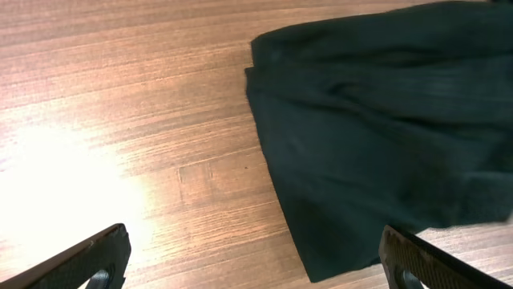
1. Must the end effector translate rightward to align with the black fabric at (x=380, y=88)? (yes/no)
yes
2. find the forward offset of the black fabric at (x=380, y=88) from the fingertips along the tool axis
Counting only the direction the gripper points, the black fabric at (x=380, y=88) is ahead of the jaw tips by 268 millimeters.
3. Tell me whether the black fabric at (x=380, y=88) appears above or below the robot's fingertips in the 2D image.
The black fabric at (x=380, y=88) appears above the robot's fingertips in the 2D image.
